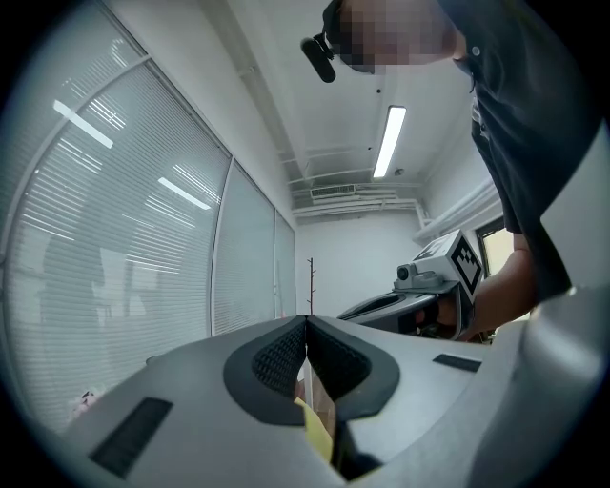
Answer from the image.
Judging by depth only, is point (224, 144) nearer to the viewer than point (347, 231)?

Yep

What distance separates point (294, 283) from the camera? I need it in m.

~2.86 m

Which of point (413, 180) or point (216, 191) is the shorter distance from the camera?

Point (216, 191)

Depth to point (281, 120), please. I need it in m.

~1.73 m

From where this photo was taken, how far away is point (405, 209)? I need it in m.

~3.14 m

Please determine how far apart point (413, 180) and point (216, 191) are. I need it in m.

~3.87 m

